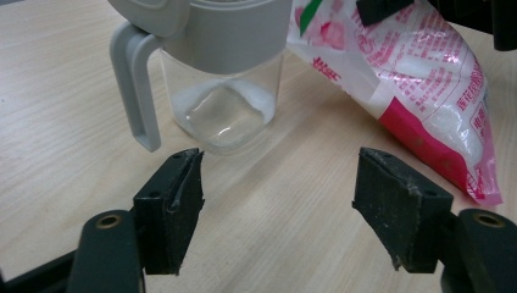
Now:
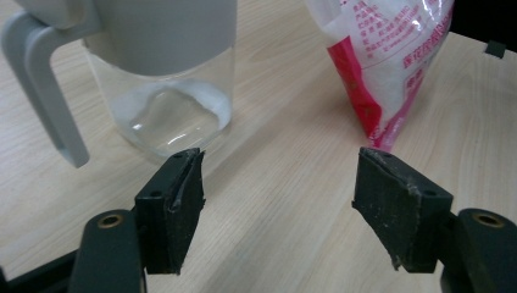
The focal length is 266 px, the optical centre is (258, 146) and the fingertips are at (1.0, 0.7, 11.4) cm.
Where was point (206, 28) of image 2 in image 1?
[264, 36]
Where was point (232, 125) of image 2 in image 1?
[275, 119]
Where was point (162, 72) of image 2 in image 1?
[227, 72]
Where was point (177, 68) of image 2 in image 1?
[235, 70]
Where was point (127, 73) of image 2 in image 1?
[197, 71]
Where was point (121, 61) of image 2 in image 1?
[194, 61]
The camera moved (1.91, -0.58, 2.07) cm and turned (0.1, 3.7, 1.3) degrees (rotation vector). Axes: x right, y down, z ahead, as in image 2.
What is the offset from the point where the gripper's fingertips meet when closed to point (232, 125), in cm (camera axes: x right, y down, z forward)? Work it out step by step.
Match in image 1: (275, 119)
Lens distortion: small
Corrected for the turn = (275, 119) rotated by (-0.1, -3.7, -1.3) degrees = (257, 119)
Shift in x = 257 - 232 = 25 px
Pixels from centre = 257 - 258 = -1 px
Depth = (focal length · move right - pixels from centre · move ahead) / shift = (266 · 1.91 - (-1) · 2.07) / 25 = (508.06 - (-2.07)) / 25 = 510.13 / 25 = 20.4 cm
Right of the camera = (x - centre x) · depth / focal length = (232 - 258) · 20.4 / 266 = -2.0 cm
Down from the camera = (y - centre y) · depth / focal length = (125 - 146) · 20.4 / 266 = -1.6 cm
From the fingertips = (right, down, depth) - fingertips = (-2.0, -1.6, 20.4) - (1.0, 0.7, 11.4) = (-3.0, -2.3, 9.0) cm
Would closing now pinch that exact spot? no
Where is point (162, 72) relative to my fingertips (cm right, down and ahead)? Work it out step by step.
Match in image 1: (227, 72)
Lens distortion: small
Corrected for the turn = (227, 72) rotated by (-0.1, -3.7, -1.3) degrees = (208, 73)
Shift in x = 208 - 162 = 46 px
Pixels from centre = 208 - 258 = -50 px
Depth = (focal length · move right - pixels from centre · move ahead) / shift = (266 · 1.91 - (-50) · 2.07) / 46 = (508.06 - (-103.5)) / 46 = 611.56 / 46 = 13.3 cm
Right of the camera = (x - centre x) · depth / focal length = (162 - 258) · 13.3 / 266 = -4.8 cm
Down from the camera = (y - centre y) · depth / focal length = (72 - 146) · 13.3 / 266 = -3.7 cm
From the fingertips = (right, down, depth) - fingertips = (-4.8, -3.7, 13.3) - (1.0, 0.7, 11.4) = (-5.8, -4.4, 1.9) cm
Would closing now pinch that exact spot? no
